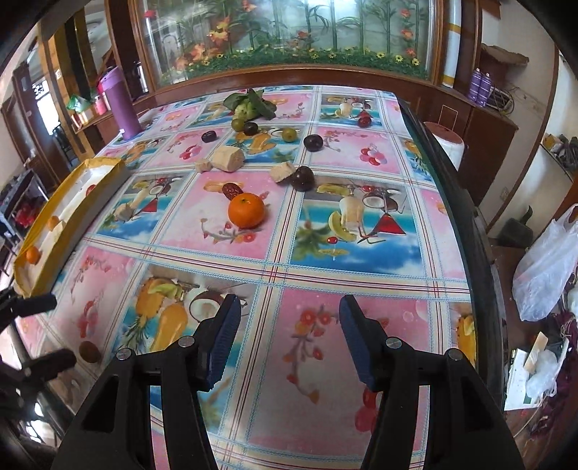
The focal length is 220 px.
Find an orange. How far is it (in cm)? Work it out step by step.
Pixel: (245, 211)
Endpoints: (228, 210), (265, 210)
Size in the image = 265 − 228 = 37 px
Physical size ≈ 3.6 cm
Depth = focal length × physical size ÷ size in the image = 220 × 3.6 ÷ 37 = 21.4 cm
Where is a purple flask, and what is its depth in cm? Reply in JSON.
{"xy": [121, 106], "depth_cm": 38.5}
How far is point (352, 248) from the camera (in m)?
0.196
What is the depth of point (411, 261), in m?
0.181
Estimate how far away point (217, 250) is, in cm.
20.5
